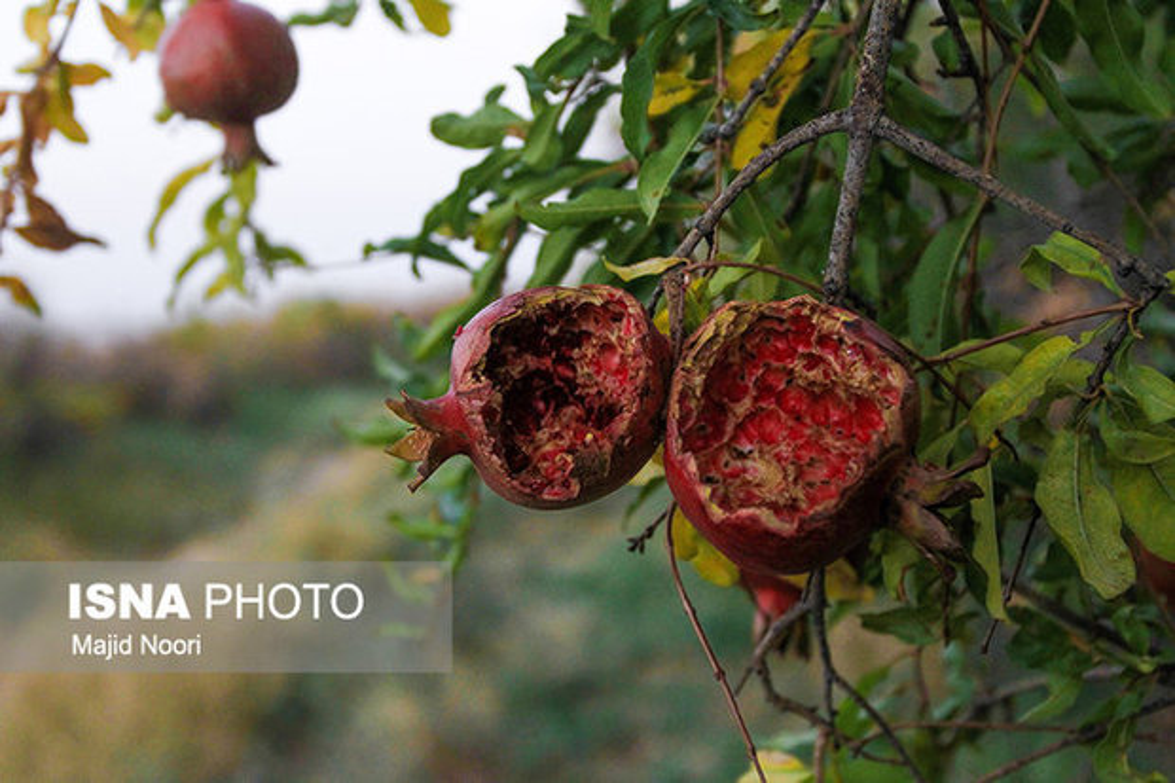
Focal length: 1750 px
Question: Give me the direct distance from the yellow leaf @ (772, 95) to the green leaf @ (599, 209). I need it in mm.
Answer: ~84 millimeters

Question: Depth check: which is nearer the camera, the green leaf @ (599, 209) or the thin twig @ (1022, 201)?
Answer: The thin twig

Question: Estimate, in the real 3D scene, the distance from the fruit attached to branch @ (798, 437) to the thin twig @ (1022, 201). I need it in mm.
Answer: ~99 millimeters

